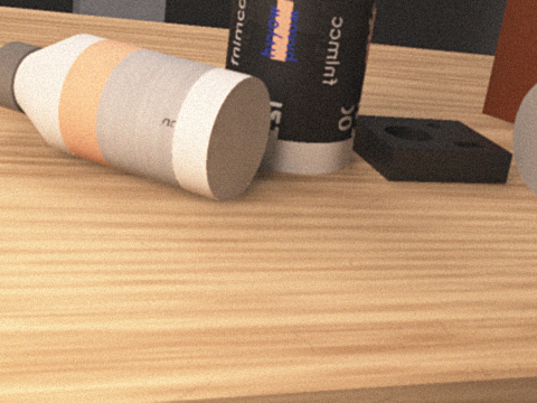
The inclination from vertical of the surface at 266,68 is 0 degrees.
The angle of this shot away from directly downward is 69 degrees.
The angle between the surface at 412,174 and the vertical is 0 degrees.
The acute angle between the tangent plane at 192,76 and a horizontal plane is 25 degrees.
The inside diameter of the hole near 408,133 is 1.0 inches.
